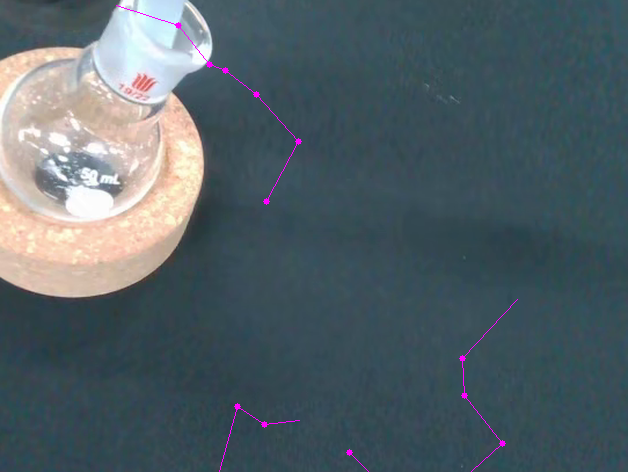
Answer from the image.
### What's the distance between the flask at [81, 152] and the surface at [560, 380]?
approximately 19.7 cm

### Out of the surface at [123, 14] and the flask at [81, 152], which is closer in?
the surface at [123, 14]

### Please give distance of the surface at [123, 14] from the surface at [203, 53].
approximately 2.2 cm

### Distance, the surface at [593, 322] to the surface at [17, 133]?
approximately 23.1 cm

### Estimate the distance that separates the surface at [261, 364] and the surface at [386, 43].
approximately 16.4 cm

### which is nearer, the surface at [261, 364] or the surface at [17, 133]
the surface at [17, 133]

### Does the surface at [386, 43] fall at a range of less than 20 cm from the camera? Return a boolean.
false

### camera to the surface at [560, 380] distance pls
approximately 27.9 cm

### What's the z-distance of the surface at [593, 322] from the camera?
approximately 29.6 cm

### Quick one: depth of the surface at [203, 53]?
approximately 18.2 cm

